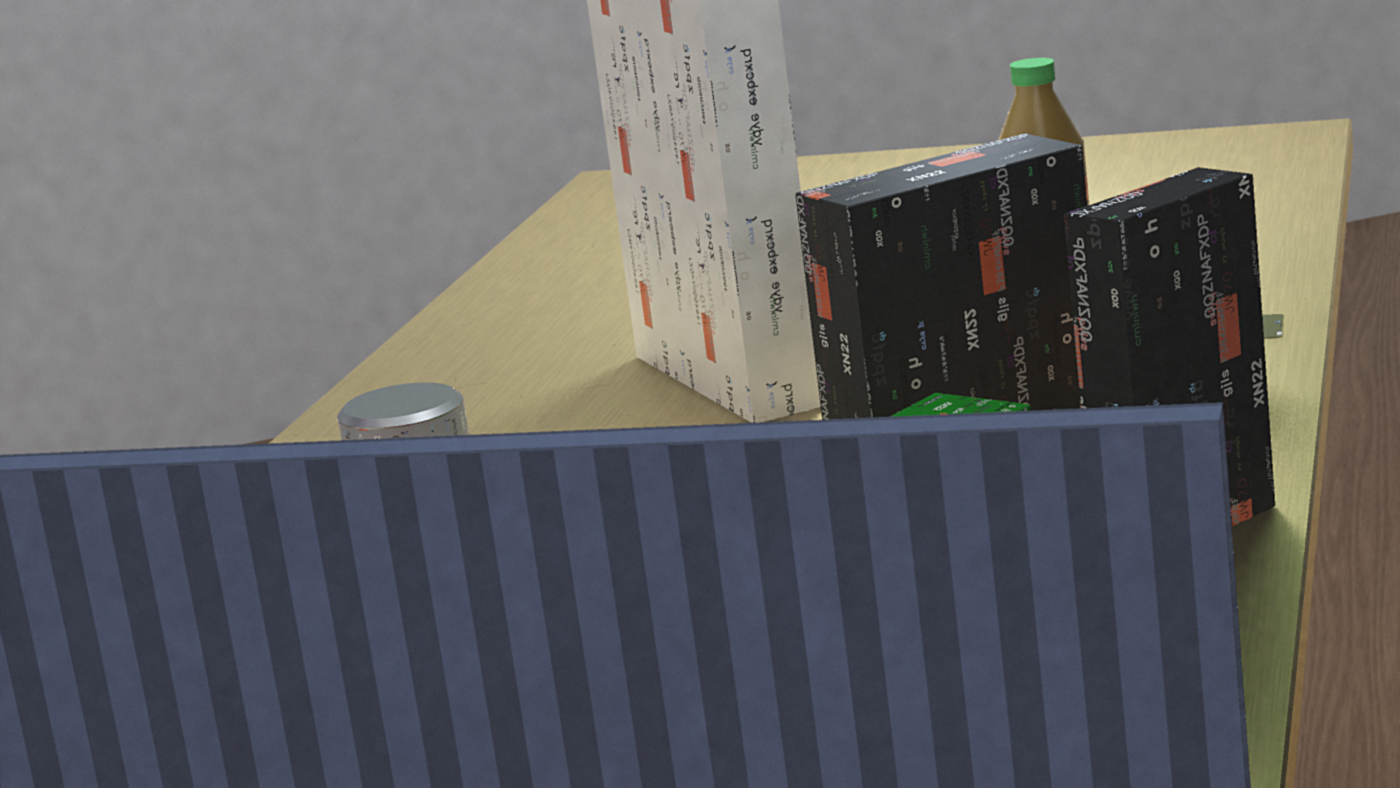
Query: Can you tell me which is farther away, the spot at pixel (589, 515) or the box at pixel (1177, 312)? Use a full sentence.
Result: Of the two, the spot at pixel (589, 515) and the box at pixel (1177, 312), the farther is the box at pixel (1177, 312).
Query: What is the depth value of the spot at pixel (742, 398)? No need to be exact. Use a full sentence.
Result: The distance from the camera to the spot at pixel (742, 398) is 1.8 m.
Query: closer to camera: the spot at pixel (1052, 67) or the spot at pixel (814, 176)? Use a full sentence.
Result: Measured from the camera, the closer of the spot at pixel (1052, 67) and the spot at pixel (814, 176) is the spot at pixel (1052, 67).
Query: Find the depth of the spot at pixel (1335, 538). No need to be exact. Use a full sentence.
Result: The distance from the camera to the spot at pixel (1335, 538) is 3.7 m.
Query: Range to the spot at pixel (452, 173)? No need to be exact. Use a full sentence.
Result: The estimated depth of the spot at pixel (452, 173) from the camera is 4.8 m.
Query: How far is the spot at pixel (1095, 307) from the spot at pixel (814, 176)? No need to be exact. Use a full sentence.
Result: distance from the spot at pixel (1095, 307) to the spot at pixel (814, 176) is roughly 1.0 m
